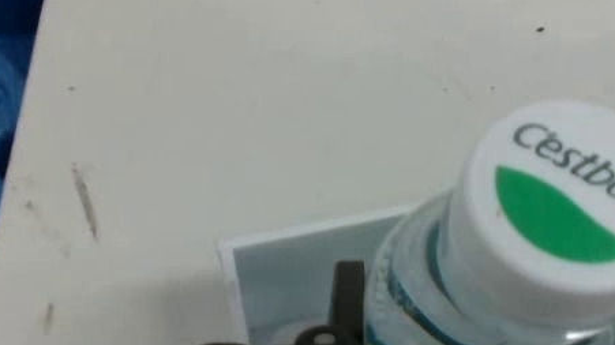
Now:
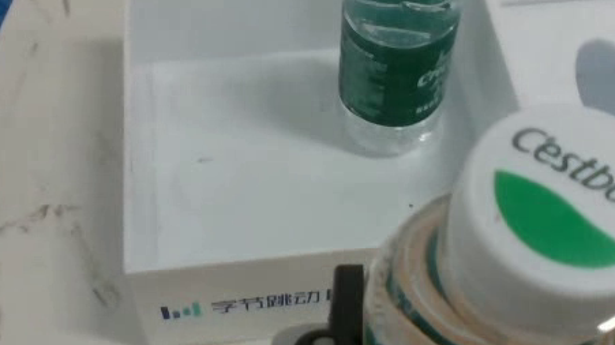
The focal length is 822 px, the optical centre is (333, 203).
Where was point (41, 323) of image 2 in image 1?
out of view
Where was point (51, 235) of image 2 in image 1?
out of view
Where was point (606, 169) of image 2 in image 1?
moved
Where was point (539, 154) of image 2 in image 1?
moved
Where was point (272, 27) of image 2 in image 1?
hidden
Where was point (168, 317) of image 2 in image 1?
out of view
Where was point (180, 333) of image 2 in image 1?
out of view
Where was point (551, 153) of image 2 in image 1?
moved
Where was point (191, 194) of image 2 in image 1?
out of view
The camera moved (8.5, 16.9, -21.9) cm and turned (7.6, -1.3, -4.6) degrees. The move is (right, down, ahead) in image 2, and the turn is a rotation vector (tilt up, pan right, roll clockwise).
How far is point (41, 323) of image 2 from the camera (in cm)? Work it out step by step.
In image 1: out of view, so can't triangulate
Depth by eye ≈ 41.2 cm
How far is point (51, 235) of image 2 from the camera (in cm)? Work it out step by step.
In image 1: out of view, so can't triangulate
Depth by eye ≈ 44.2 cm
